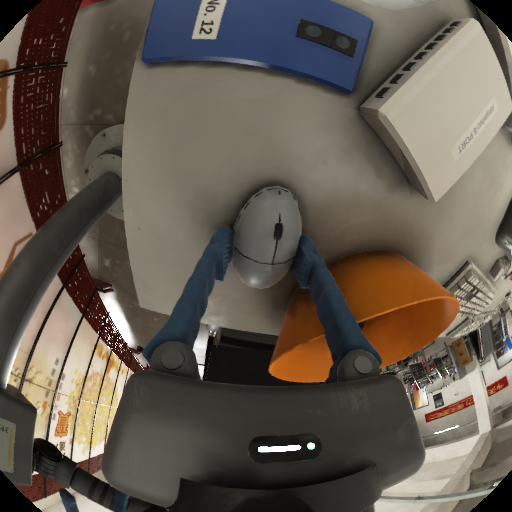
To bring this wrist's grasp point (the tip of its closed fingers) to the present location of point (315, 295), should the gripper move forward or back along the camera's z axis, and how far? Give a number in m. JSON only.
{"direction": "back", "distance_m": 0.046}

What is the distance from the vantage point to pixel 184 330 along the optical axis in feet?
0.26

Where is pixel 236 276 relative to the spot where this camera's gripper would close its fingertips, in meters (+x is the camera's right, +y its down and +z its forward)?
(-0.029, 0.031, 0.055)

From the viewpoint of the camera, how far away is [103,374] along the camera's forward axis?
1.56m

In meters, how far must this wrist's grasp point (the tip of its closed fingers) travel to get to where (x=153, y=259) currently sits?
0.13

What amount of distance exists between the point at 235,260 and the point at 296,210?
0.225 ft

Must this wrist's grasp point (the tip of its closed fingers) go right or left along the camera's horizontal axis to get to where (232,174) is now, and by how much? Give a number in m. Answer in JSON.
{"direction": "left", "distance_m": 0.025}

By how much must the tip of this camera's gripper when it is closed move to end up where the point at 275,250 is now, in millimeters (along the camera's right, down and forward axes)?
(8, 3, -26)

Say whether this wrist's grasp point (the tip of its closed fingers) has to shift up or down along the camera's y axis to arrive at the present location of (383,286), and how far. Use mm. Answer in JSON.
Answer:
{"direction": "down", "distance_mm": 33}

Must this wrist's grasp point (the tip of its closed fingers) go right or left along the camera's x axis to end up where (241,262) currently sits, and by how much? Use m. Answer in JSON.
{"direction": "left", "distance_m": 0.018}

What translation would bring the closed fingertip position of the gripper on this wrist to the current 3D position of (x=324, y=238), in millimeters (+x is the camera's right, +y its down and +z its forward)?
(62, -10, 15)

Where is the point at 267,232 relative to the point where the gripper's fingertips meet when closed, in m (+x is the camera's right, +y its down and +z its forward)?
(0.002, -0.010, -0.032)

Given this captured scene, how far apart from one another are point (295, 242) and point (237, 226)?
0.05m

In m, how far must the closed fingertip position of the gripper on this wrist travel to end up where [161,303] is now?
0.20

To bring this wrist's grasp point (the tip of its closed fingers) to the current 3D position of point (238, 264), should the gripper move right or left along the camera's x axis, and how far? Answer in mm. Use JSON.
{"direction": "left", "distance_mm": 21}

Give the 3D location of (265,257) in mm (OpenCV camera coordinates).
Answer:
(7, 1, 155)

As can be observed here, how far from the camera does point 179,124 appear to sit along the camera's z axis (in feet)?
0.39

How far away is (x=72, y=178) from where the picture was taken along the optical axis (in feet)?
2.57

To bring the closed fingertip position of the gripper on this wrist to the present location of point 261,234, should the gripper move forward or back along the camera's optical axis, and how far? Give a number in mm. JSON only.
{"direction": "back", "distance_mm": 31}

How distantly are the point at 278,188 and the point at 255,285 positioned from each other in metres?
0.09
